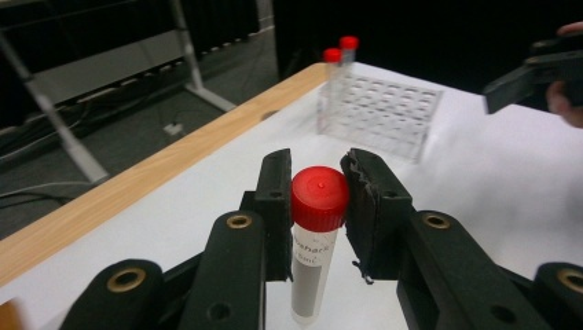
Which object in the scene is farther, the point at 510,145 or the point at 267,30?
the point at 267,30

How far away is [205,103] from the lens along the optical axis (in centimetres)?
178.5

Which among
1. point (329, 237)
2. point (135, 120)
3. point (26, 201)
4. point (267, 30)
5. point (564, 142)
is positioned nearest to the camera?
point (329, 237)

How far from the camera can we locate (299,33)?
4.845ft

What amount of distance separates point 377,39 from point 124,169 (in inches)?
48.87

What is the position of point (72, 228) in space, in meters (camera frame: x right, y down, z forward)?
(-0.280, 0.081, 0.378)

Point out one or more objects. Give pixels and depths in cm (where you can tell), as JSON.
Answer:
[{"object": "clear rack", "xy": [378, 114]}, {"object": "tube", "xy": [315, 253], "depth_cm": 10.8}]

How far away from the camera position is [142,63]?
159.9 centimetres

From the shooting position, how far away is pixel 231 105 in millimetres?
1703

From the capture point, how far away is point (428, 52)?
1.00 meters

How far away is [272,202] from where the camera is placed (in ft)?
0.25

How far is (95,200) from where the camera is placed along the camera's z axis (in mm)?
414

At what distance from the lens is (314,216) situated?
0.300 feet

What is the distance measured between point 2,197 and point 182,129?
80.4 cm

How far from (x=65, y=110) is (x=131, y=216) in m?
1.86

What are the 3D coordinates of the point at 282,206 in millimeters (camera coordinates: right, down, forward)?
(-2, 11, 77)

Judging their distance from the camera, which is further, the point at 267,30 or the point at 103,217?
the point at 267,30

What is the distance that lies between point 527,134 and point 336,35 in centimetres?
109.7
